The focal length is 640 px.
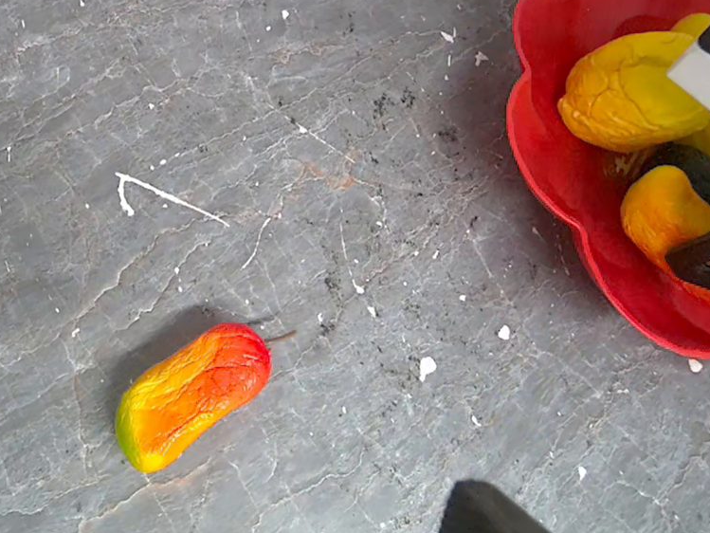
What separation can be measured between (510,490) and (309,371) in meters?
0.113

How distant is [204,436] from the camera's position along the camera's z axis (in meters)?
0.327

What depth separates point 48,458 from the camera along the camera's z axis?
0.962ft

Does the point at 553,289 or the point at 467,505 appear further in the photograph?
the point at 553,289

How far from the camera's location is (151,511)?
309 mm

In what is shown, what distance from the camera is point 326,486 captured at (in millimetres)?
347

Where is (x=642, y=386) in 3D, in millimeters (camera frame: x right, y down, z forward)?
(145, 56, 433)

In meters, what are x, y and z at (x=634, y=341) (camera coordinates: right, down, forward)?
(0.145, 0.035, 0.440)

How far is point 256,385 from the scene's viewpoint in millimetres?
314

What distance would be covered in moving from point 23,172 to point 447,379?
0.833 ft

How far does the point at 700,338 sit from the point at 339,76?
227 millimetres

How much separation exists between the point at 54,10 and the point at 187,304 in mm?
189

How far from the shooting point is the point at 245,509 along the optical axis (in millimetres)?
327

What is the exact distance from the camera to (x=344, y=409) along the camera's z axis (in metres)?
0.360

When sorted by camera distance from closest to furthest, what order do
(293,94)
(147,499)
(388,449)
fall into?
(147,499), (388,449), (293,94)

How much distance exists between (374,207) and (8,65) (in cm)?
23.1

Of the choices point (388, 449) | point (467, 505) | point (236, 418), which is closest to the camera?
point (467, 505)

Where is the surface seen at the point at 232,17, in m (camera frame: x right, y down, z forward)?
(-0.075, -0.149, 0.394)

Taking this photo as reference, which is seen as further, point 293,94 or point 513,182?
point 513,182

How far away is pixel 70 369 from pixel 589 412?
279mm

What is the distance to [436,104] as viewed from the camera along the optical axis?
43.4 cm

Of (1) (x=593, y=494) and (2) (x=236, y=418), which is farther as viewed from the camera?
(1) (x=593, y=494)

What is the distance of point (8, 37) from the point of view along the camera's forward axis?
330mm
